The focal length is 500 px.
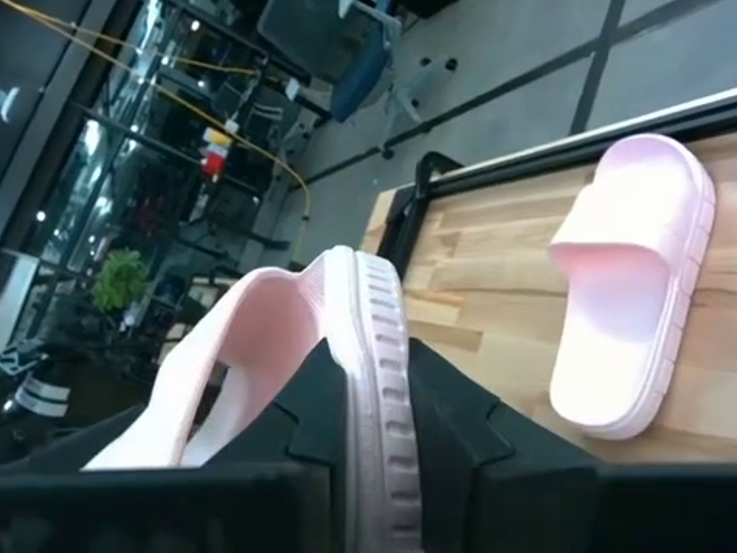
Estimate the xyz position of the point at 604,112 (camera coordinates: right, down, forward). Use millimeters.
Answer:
(827, -577, 1827)

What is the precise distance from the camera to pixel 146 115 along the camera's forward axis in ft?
14.39

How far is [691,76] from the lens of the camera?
1.57 metres

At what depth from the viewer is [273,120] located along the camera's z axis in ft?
16.41

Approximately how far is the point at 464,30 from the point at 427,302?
293.9 centimetres

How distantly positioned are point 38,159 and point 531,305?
15.865 ft

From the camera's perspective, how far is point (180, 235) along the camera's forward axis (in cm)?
462.1

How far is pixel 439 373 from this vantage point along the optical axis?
8.8 centimetres

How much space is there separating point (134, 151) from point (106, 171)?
0.998 ft

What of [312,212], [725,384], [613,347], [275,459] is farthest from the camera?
[312,212]

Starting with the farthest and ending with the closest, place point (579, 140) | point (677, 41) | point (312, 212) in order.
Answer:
point (312, 212), point (677, 41), point (579, 140)

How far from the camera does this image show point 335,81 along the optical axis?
3.17 metres

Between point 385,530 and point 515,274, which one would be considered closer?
point 385,530

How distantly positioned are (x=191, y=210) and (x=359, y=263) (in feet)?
15.82

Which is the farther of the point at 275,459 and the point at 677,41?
the point at 677,41

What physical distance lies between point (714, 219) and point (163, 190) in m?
4.71

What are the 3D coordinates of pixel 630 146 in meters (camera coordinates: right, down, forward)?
(0.222, -0.110, 0.443)

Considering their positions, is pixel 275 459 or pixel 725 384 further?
pixel 725 384

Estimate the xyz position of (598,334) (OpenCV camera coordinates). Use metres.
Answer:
(0.179, 0.045, 0.409)

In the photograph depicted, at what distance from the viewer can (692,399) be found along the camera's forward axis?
35.5 cm

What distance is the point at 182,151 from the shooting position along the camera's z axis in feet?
14.82

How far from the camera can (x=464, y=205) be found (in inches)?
27.07

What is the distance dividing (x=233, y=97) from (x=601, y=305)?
4.74 m
